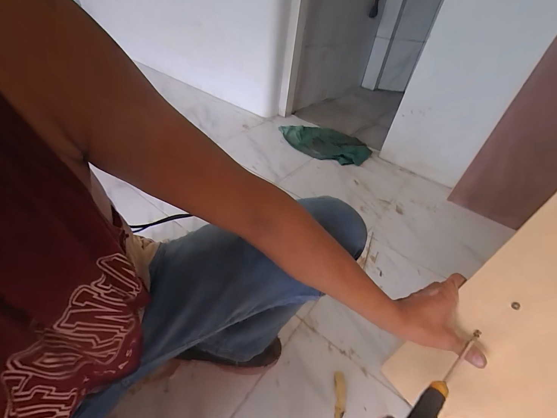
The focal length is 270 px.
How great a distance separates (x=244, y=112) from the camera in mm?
1684

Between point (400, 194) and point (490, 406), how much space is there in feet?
2.758

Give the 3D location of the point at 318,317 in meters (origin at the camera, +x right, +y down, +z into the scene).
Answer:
(0.104, 0.285, 0.705)

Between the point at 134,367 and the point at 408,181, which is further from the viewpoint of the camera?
the point at 408,181

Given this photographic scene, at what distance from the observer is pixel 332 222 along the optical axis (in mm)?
417

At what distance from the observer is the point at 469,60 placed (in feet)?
4.394

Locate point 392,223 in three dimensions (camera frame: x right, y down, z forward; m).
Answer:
(0.434, 0.054, 1.021)

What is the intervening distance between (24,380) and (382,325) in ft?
1.282

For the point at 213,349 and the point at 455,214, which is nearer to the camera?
the point at 213,349

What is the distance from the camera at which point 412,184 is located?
1.225 meters

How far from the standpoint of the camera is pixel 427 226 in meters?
1.013

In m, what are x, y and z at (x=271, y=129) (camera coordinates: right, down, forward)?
(-0.040, -0.456, 1.539)

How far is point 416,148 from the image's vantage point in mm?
1388

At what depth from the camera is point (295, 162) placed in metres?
1.392

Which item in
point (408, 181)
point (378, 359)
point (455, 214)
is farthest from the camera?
point (408, 181)

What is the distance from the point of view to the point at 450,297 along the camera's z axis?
384 millimetres

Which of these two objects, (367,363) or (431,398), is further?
(367,363)

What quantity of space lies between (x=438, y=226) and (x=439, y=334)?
75.6cm

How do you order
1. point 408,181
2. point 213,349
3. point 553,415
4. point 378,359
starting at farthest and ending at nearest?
point 408,181 > point 378,359 > point 213,349 > point 553,415

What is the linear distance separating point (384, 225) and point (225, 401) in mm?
760

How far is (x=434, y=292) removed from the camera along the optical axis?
405 mm

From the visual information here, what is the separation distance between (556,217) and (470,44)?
1.436 meters

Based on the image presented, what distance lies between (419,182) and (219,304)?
45.84 inches
